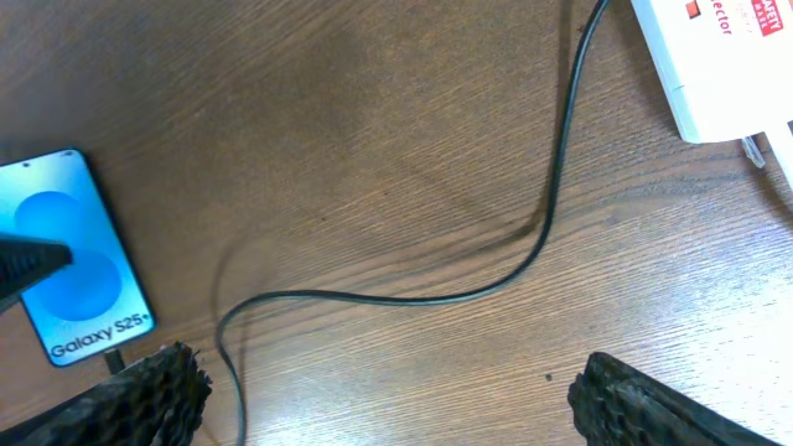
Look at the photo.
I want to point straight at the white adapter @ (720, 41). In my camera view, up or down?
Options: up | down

up

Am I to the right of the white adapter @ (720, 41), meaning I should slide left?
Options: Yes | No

No

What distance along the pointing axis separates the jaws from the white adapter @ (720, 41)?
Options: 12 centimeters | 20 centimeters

12 centimeters

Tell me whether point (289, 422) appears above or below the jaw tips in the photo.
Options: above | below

below

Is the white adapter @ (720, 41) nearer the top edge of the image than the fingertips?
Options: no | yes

yes

